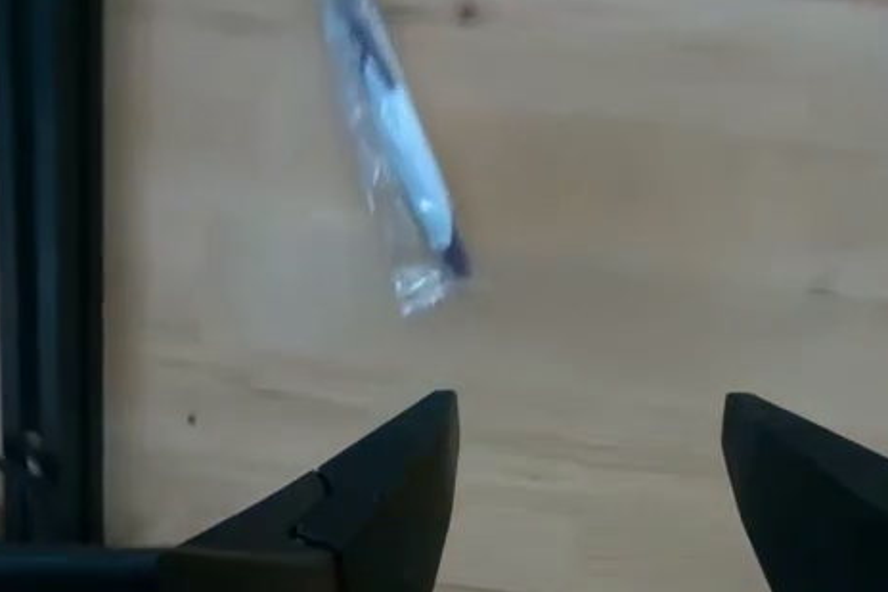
<question>If a spotlight sweeping sideways lit the wrapped blue toothbrush at <389, 136> first and then the black frame rail at <44, 253>, which way was it moving, right or left?</question>
<answer>left</answer>
<question>Trimming the picture from its right side, which would disappear sooner: the black frame rail at <44, 253> or the wrapped blue toothbrush at <389, 136>?</question>
<answer>the wrapped blue toothbrush</answer>
<question>Reading the image line by line, starting at the top like a page of text, which of the wrapped blue toothbrush at <389, 136> or the black frame rail at <44, 253> comes earlier?</question>
<answer>the wrapped blue toothbrush</answer>
